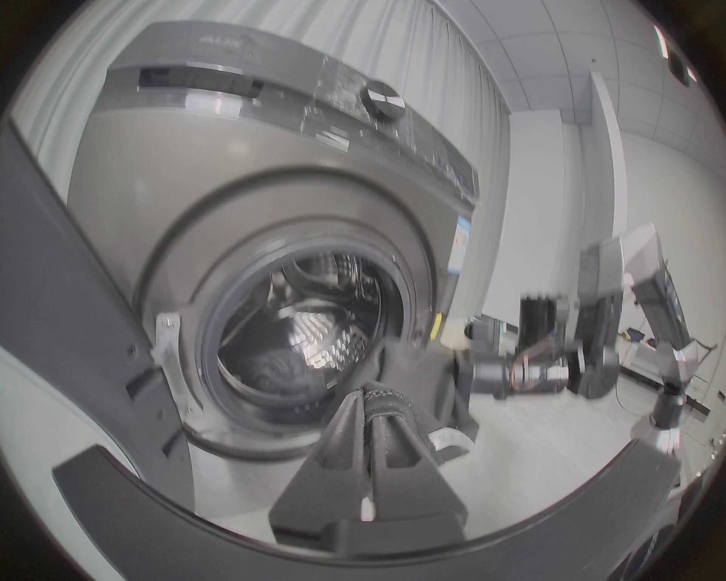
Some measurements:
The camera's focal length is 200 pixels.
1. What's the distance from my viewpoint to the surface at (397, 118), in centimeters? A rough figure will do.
roughly 19 cm
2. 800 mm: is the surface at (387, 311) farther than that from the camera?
no
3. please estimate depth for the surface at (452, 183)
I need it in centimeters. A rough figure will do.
roughly 29 cm
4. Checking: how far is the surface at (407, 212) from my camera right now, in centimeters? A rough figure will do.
roughly 27 cm
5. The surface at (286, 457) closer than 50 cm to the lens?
yes
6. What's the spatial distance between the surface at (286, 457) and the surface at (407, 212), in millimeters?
roughly 447 mm
